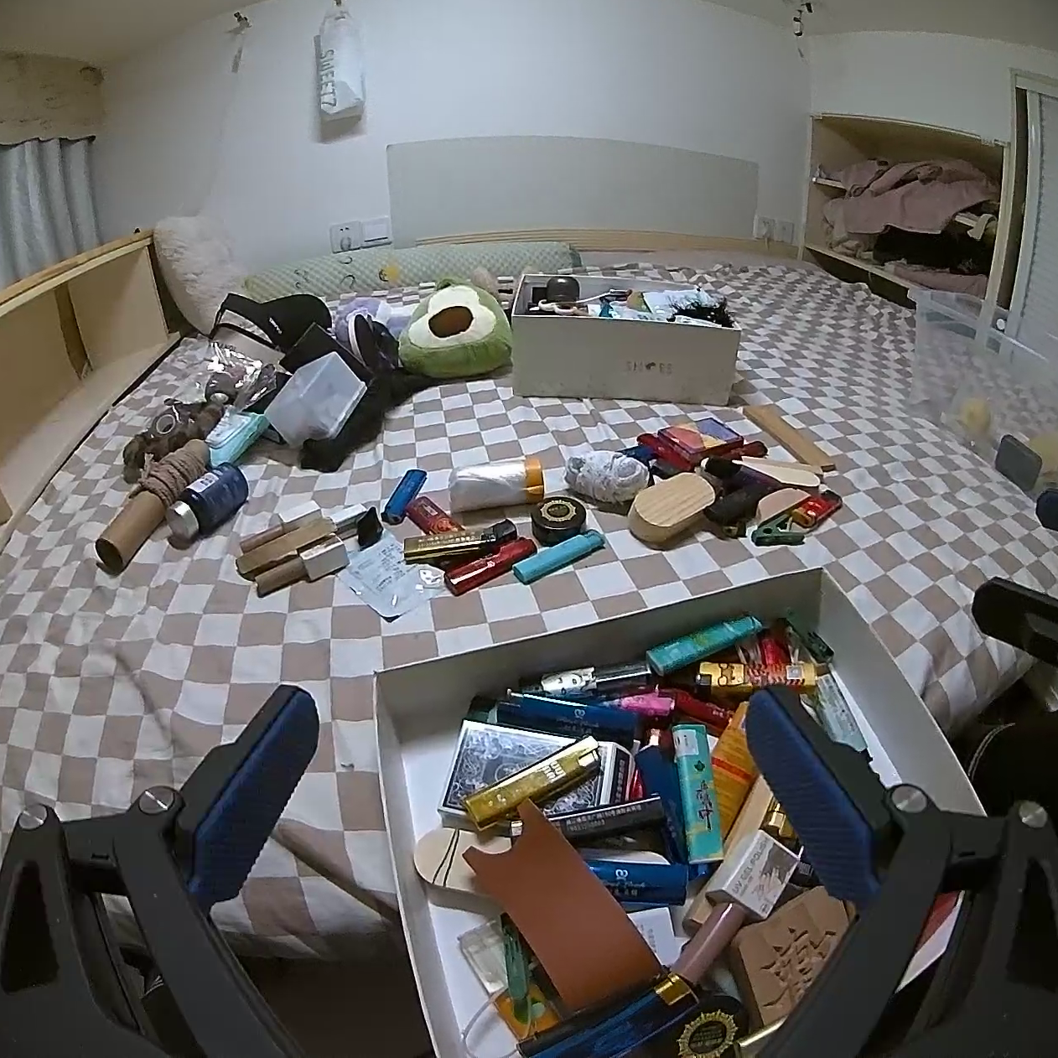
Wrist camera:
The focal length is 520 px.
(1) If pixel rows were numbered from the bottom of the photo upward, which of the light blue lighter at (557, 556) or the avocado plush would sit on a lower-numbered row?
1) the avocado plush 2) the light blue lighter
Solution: 2) the light blue lighter
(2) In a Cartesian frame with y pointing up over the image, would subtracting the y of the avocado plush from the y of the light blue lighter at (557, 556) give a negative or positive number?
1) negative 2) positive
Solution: 1) negative
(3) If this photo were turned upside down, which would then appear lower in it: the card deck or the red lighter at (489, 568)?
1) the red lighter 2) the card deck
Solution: 1) the red lighter
